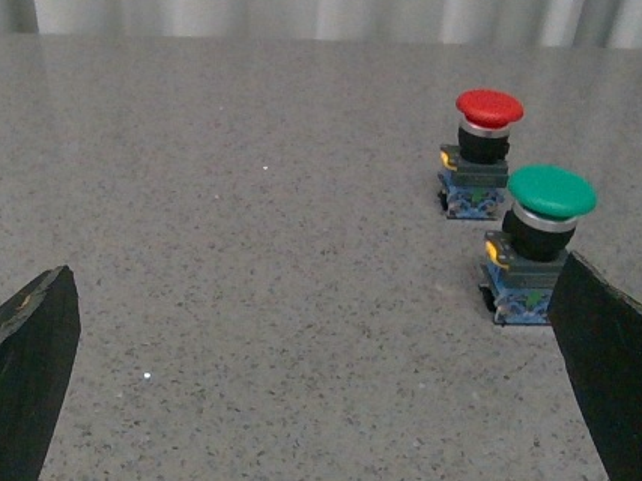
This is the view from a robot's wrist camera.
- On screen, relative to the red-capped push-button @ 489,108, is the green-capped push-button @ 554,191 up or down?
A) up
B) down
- B
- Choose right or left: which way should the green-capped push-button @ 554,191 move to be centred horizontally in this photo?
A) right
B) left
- B
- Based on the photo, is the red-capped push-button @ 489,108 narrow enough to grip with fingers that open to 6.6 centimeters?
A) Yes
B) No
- A
